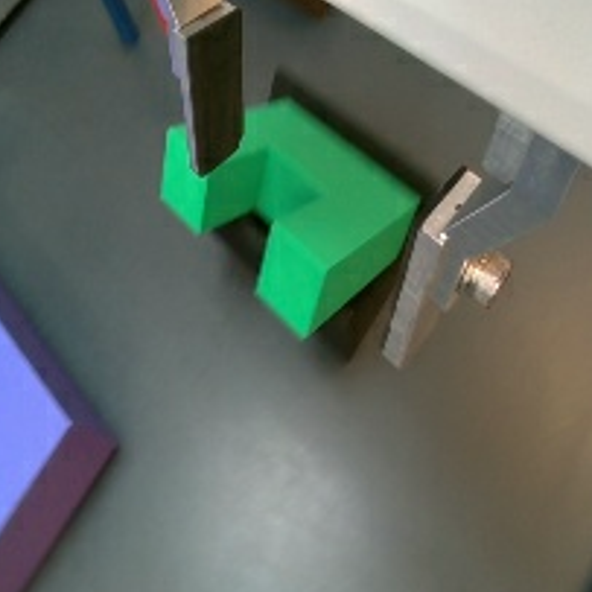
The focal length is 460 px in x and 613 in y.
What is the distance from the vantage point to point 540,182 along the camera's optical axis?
0.09 m

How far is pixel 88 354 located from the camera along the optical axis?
0.987 ft

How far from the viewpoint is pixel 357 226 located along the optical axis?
0.734ft

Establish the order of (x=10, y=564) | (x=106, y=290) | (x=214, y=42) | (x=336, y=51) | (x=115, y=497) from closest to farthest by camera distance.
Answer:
(x=214, y=42)
(x=10, y=564)
(x=115, y=497)
(x=106, y=290)
(x=336, y=51)

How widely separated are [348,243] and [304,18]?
20.8 centimetres

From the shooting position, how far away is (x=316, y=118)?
292mm

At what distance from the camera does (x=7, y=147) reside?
1.209 feet

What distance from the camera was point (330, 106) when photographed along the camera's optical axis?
286mm

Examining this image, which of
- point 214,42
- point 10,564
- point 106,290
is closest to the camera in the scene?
point 214,42

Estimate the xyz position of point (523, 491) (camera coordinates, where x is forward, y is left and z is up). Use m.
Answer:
(0.241, -0.119, -0.077)

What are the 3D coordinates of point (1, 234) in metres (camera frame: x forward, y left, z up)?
(0.343, 0.229, 0.036)

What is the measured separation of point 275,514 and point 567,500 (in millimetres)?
153

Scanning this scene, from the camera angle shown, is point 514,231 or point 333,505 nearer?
point 514,231

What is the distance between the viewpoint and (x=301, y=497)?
0.26 meters

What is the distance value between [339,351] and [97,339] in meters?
0.16

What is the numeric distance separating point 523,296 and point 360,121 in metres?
0.14

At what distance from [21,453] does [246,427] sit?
0.400 feet

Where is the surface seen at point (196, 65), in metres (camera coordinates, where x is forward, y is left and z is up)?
(0.145, 0.032, 0.055)

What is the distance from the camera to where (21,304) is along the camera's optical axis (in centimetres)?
32.1

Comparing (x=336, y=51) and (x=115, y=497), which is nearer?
(x=115, y=497)

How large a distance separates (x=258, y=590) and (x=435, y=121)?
0.25 metres

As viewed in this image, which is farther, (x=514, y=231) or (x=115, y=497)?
(x=115, y=497)

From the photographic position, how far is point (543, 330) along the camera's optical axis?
26.5 cm
